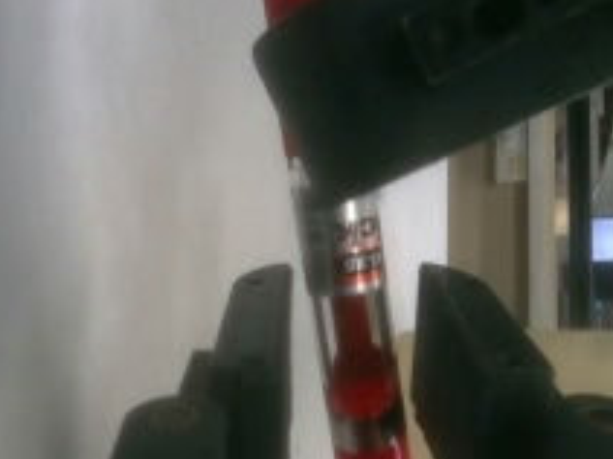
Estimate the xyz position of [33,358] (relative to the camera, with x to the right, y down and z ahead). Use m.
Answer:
(-0.044, 0.021, 0.100)

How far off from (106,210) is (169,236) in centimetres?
2.2

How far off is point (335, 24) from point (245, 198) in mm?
107

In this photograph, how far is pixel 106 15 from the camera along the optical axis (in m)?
0.122

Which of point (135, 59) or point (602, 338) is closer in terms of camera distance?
point (135, 59)

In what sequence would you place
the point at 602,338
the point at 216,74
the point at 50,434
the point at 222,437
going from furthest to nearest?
the point at 602,338 → the point at 216,74 → the point at 50,434 → the point at 222,437

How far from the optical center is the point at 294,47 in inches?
2.89

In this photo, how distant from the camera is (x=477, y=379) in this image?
0.224ft

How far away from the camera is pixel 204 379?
0.072 metres

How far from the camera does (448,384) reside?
0.254 feet

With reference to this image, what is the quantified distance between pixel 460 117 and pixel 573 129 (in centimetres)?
117.7

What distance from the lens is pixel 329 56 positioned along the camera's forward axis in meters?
0.073

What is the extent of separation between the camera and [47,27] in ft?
0.354

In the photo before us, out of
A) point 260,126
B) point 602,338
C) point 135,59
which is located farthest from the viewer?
point 602,338

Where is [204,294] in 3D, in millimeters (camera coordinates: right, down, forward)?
(-25, 16, 152)

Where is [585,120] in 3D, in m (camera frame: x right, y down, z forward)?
(0.493, -0.192, 1.137)

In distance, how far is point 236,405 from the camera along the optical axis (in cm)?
6.8

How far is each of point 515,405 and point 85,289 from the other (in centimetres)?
7.8

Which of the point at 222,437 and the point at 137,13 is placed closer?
the point at 222,437

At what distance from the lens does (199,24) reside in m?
0.156

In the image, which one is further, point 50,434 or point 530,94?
point 50,434

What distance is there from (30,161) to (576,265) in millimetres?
1165

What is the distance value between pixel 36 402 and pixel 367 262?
5.9 cm
